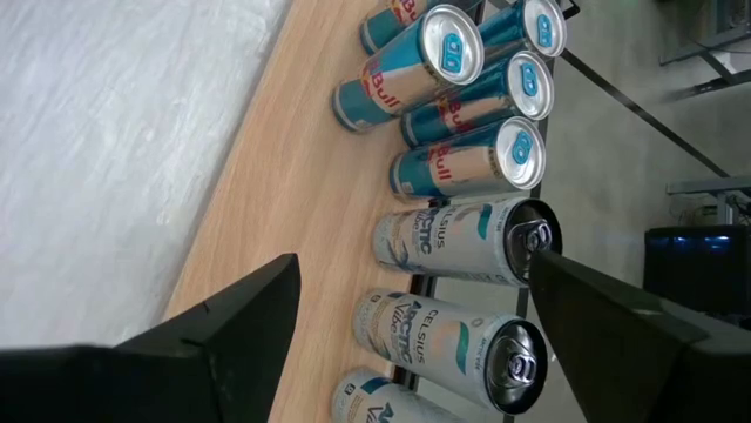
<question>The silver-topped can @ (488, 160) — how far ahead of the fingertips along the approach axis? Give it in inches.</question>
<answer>7 in.</answer>
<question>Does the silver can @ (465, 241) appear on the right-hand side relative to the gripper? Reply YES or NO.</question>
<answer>YES.</answer>
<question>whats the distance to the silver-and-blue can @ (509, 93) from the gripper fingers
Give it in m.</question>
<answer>0.21 m.</answer>
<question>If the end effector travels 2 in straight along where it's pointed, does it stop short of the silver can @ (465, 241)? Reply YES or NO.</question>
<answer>YES.</answer>
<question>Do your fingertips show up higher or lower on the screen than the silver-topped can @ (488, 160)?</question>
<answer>Lower.</answer>
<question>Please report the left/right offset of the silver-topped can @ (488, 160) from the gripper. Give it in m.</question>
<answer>Right by 0.07 m.</answer>
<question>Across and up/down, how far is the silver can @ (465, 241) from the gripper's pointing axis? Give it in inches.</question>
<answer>Right by 2 in, down by 2 in.</answer>
